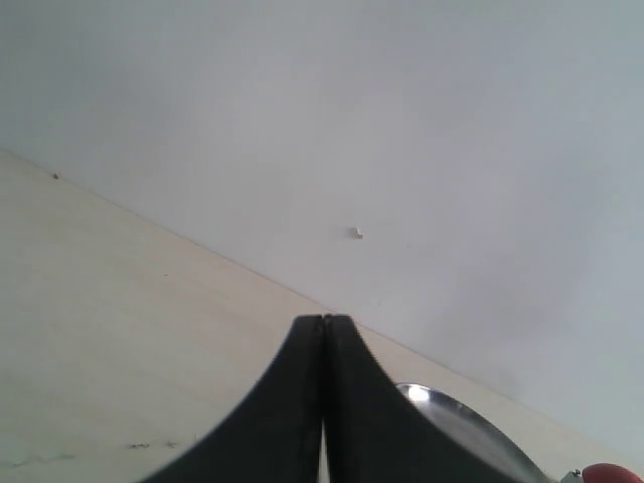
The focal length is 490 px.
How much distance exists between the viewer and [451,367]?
2.513 feet

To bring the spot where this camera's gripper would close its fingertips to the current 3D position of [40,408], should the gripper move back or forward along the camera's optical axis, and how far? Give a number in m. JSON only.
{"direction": "forward", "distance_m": 0.237}

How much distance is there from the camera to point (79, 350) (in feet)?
1.39

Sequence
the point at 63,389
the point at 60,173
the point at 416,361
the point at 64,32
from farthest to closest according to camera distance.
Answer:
the point at 416,361
the point at 60,173
the point at 64,32
the point at 63,389

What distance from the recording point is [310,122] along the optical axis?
62.8 centimetres

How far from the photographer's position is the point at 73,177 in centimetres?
66.8

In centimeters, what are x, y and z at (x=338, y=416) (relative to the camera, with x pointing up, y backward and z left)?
(-3.2, -8.1, -0.3)

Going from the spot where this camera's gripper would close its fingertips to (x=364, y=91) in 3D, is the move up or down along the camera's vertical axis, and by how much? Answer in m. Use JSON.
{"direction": "up", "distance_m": 0.189}

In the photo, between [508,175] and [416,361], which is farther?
[416,361]

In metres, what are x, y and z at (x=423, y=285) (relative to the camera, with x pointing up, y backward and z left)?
(-0.095, -0.713, -0.148)

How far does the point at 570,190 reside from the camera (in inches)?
25.62

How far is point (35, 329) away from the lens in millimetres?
418

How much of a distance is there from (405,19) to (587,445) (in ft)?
2.33

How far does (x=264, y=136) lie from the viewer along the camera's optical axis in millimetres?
637

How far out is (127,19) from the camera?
23.16 inches

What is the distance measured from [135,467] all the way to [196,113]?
41.4 cm

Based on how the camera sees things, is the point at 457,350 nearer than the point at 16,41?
No

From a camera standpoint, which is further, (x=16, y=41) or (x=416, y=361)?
(x=416, y=361)

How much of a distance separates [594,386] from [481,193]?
376 mm

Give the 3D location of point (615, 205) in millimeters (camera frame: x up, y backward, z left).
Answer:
(18, -657, -387)

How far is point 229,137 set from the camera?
639mm

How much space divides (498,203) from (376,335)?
26.2cm

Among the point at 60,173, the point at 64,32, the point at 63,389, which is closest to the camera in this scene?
the point at 63,389

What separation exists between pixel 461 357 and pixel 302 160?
390 mm

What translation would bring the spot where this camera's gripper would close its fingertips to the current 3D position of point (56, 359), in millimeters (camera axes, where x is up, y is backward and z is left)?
(-81, -283, 213)

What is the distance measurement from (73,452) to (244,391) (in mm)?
171

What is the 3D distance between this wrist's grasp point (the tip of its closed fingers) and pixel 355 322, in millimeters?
634
